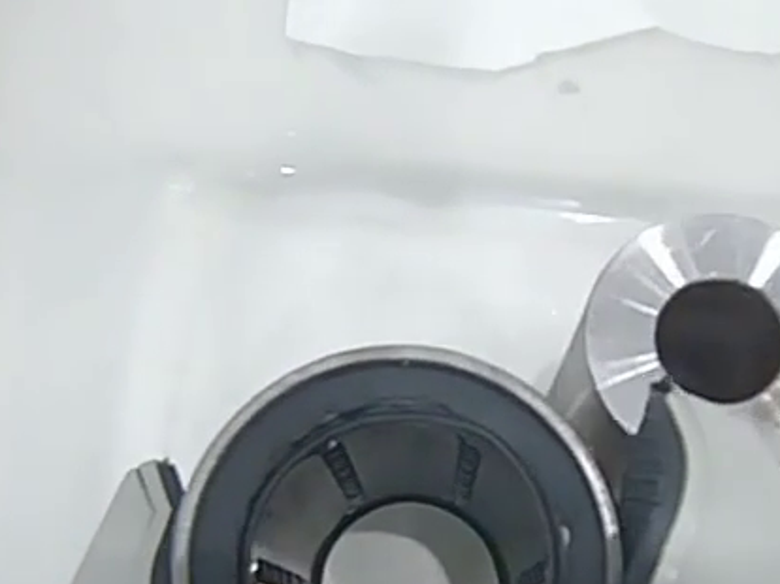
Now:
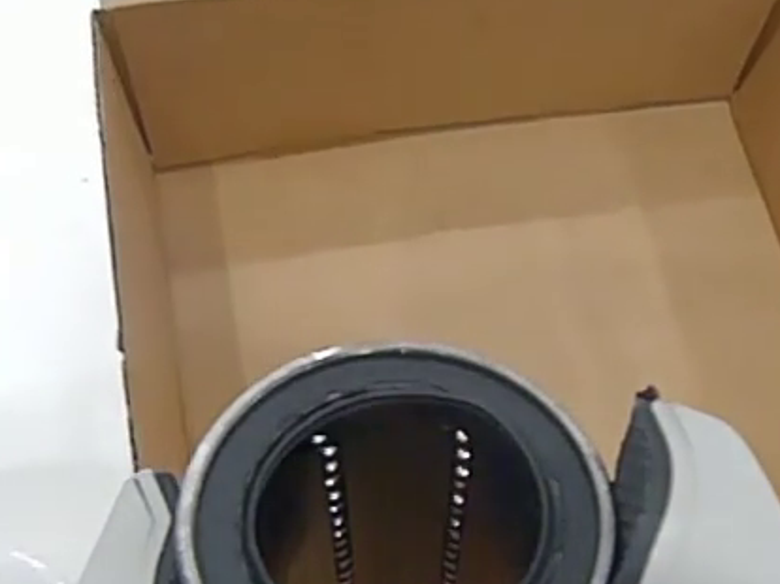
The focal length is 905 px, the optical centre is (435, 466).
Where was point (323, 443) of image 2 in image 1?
moved
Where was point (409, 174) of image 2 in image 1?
out of view
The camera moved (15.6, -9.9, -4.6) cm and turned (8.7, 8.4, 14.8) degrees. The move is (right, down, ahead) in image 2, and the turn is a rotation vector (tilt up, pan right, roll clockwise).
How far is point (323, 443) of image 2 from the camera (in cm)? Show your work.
Match in image 1: it moved, so can't triangulate
Estimated depth ≈ 11.7 cm
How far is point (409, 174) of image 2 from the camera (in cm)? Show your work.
Match in image 1: out of view, so can't triangulate
Estimated depth ≈ 29.8 cm
